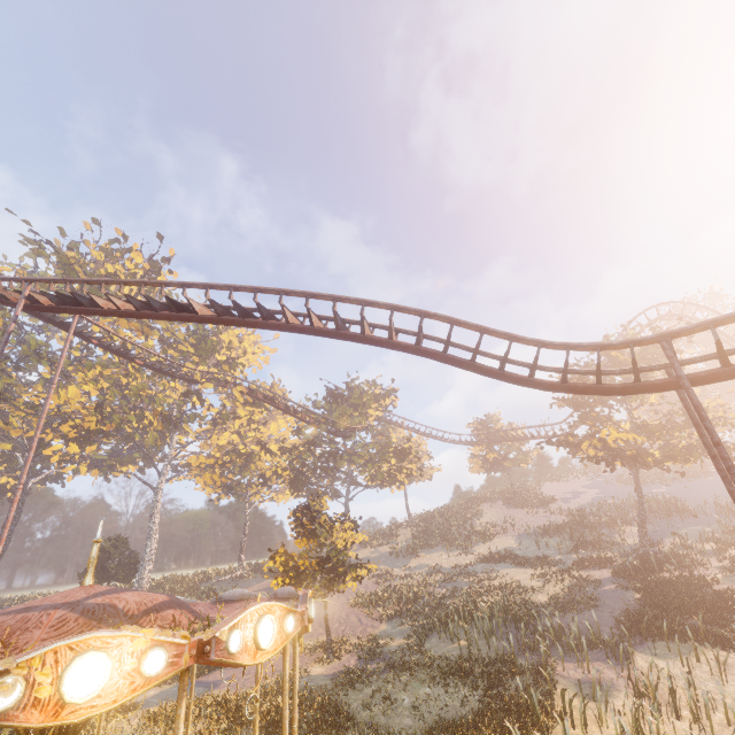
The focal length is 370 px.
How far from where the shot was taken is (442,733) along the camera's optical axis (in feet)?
36.7

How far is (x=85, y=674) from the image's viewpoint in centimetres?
344

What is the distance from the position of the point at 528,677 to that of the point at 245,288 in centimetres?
1755

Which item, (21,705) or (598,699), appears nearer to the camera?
(21,705)

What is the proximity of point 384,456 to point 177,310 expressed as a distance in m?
27.7

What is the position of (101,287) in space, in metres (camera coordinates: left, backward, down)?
(9.86, -13.63, -2.96)

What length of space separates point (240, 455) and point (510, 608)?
31.6 meters

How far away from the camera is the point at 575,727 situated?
1089cm

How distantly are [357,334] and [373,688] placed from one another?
43.6 feet

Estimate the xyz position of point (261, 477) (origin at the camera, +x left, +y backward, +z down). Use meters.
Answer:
(11.99, -41.47, 12.38)

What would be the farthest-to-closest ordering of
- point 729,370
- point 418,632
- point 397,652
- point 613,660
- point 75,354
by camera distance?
point 75,354 → point 418,632 → point 397,652 → point 613,660 → point 729,370

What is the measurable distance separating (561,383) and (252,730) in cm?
1478

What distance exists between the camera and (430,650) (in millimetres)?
16062

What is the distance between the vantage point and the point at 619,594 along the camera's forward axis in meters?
20.5

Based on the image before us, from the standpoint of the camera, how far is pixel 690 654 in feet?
45.7

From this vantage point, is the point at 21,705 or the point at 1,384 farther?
the point at 1,384

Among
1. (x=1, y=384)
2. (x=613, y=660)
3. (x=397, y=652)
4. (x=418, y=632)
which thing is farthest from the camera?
(x=1, y=384)

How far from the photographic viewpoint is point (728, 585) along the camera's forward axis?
761 inches

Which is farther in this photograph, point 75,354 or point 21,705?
point 75,354

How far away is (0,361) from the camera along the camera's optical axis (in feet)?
101

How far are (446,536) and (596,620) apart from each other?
84.9ft

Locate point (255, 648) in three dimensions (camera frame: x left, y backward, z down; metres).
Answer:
(1.44, -4.73, 3.61)

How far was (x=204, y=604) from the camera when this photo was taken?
9484 millimetres
